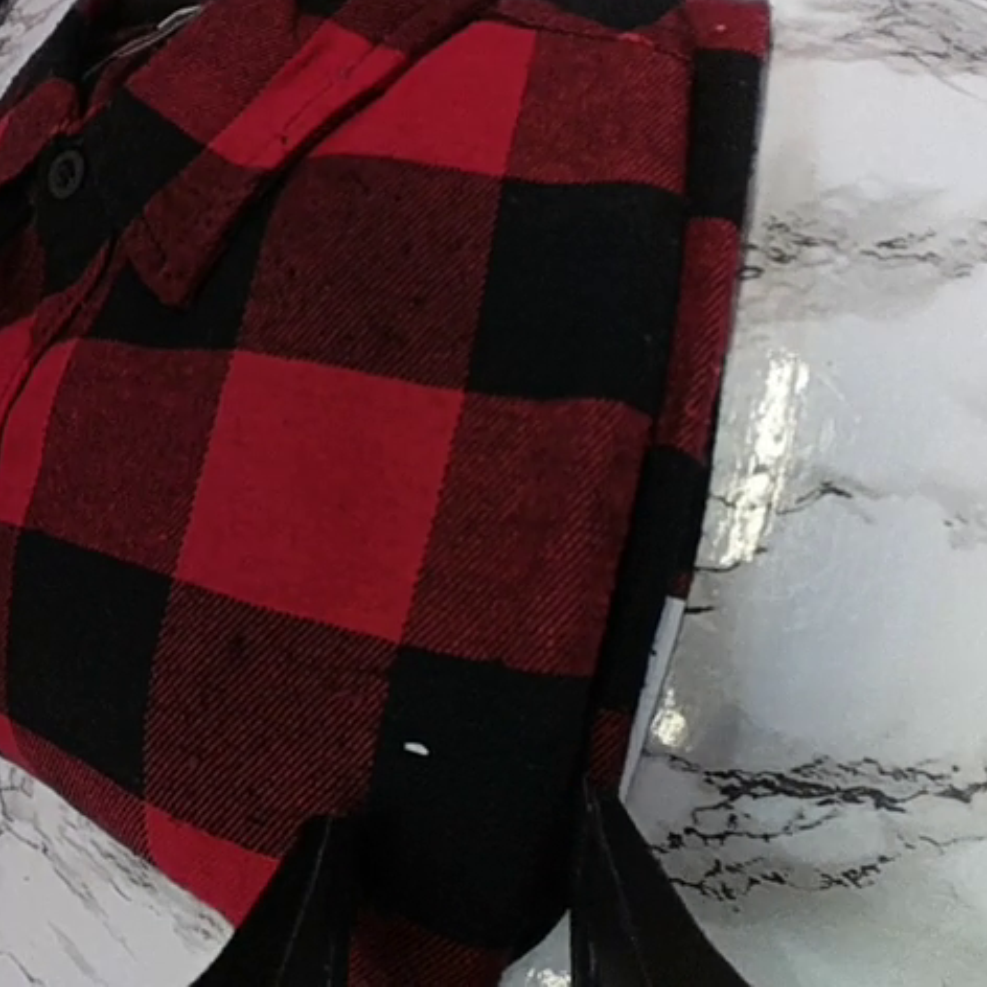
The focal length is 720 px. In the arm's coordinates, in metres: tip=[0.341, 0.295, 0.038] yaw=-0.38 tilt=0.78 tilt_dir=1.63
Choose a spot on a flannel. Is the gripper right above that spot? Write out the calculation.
Flannel: at (268, 375)
Going straight down, the gripper lands at: (442, 844)
Offset right in the image ≈ -0.023 m
Offset up in the image ≈ 0.071 m
Image right, in the arm's axes = (cos(yaw), sin(yaw)) = (cos(-0.38), sin(-0.38)) = (0.929, -0.371)
Image up, in the arm's axes = (-sin(yaw), cos(yaw)) = (0.371, 0.929)
Move = offset right × image right + offset up × image up = -0.023 × (0.929, -0.371) + 0.071 × (0.371, 0.929) = (0.005, 0.074) m
New position = tip + move = (0.341, 0.295) + (0.005, 0.074) = (0.346, 0.369) m
Distance to move = √(0.005² + 0.074²) = 0.074 m
Lined up (within 0.02 m)? 0.074 ≥ 0.02, so no
